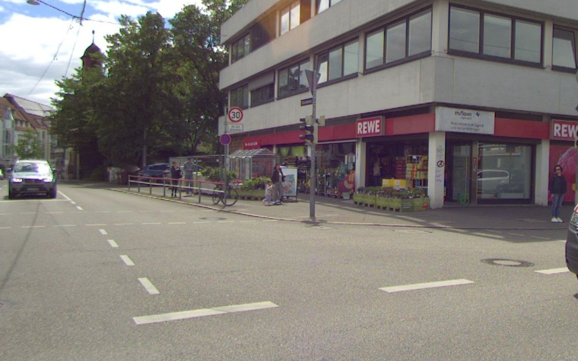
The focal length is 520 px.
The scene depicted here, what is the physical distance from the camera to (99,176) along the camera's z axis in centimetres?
5281

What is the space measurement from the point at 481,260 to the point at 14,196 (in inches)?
763

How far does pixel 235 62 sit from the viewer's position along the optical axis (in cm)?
3823

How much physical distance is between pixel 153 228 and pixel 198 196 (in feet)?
36.3

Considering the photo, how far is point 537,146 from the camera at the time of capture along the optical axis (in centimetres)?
2042

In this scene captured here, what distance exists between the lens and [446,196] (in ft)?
67.1

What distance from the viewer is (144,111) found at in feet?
148

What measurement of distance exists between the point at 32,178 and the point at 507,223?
760 inches

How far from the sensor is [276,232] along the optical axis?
1175 centimetres

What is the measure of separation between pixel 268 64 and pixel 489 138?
55.8 feet

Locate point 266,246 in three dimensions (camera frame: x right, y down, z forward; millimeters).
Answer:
(-404, 1152, 9540)

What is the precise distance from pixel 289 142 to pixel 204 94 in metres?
20.7

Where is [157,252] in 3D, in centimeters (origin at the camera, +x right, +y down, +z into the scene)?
(-215, 113, 872)

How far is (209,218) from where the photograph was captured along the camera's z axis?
574 inches

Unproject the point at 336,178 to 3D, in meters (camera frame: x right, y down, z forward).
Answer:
(2.14, -0.10, 22.97)

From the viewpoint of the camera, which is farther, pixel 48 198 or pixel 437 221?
pixel 48 198

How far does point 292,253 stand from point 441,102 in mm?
11564

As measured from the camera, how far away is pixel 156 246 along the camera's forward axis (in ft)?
31.0

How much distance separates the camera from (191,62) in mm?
47322

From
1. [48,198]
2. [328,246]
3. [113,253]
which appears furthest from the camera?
[48,198]

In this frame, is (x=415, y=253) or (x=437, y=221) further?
(x=437, y=221)

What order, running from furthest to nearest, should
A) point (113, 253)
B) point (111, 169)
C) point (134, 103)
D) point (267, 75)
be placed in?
point (111, 169), point (134, 103), point (267, 75), point (113, 253)
